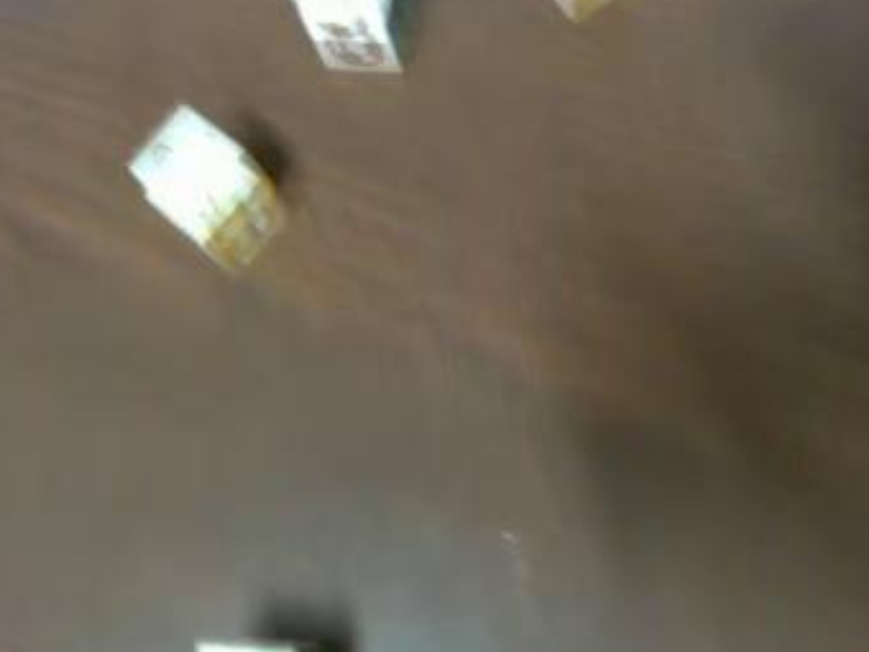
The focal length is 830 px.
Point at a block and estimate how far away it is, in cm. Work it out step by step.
Position in the image: (203, 182)
Edges: (151, 137), (269, 238)
Size in the image = sqrt((269 - 151)**2 + (238 - 137)**2) = 155 px
Actual size ~ 5.1 cm
Depth = focal length * actual size / size in the image = 830 * 5.1 / 155 = 27.3 cm
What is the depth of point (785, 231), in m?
0.266
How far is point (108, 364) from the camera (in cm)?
29.8
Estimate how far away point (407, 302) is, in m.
0.283
